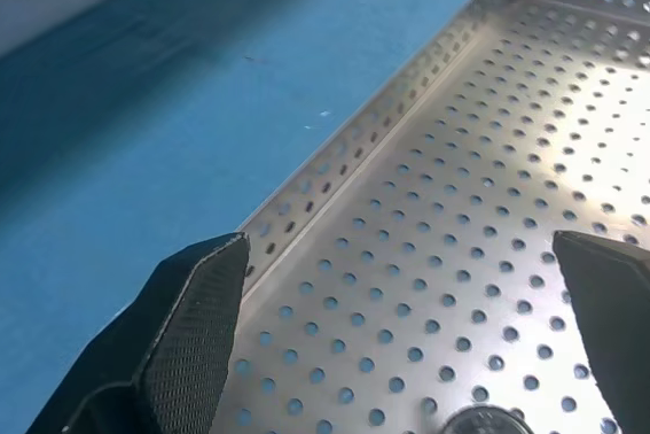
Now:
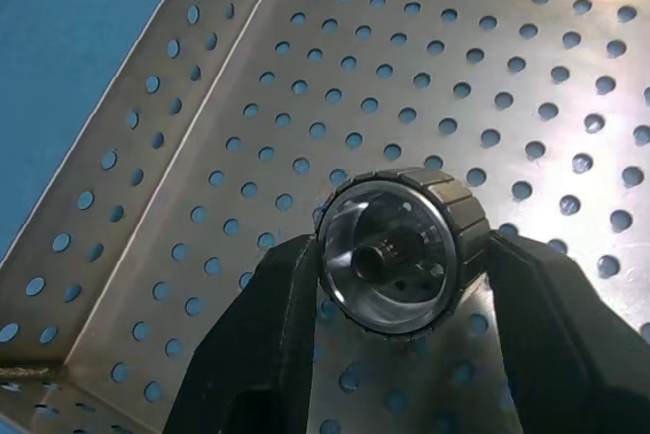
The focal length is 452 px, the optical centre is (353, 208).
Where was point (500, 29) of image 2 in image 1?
[539, 229]
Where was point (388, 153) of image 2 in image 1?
[445, 299]
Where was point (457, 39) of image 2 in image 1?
[507, 229]
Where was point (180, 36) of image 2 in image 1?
[312, 179]
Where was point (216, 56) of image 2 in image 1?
[325, 198]
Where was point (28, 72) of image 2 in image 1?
[170, 171]
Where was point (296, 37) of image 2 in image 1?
[387, 198]
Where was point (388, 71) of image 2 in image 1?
[452, 240]
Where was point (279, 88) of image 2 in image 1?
[368, 232]
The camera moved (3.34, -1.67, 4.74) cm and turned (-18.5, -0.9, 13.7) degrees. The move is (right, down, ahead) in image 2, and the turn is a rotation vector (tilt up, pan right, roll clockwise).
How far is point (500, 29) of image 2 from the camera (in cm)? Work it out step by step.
Same point in image 1: (539, 229)
Lens distortion: small
Without the rotation = (539, 229) rotated by (18.5, 0.9, -13.7) degrees = (539, 31)
Shift in x = 539 - 500 = 39 px
Pixels from centre = 539 - 353 = 186 px
Depth = (focal length · move right - pixels from centre · move ahead) / shift = (452 · 3.34 - 186 · 4.74) / 39 = (1509.68 - 881.64) / 39 = 628.04 / 39 = 16.1 cm
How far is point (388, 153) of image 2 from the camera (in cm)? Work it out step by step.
Same point in image 1: (445, 299)
Lens distortion: small
Without the rotation = (445, 299) rotated by (18.5, 0.9, -13.7) degrees = (453, 128)
Shift in x = 453 - 388 = 65 px
Pixels from centre = 453 - 353 = 100 px
Depth = (focal length · move right - pixels from centre · move ahead) / shift = (452 · 3.34 - 100 · 4.74) / 65 = (1509.68 - 474) / 65 = 1035.68 / 65 = 15.9 cm
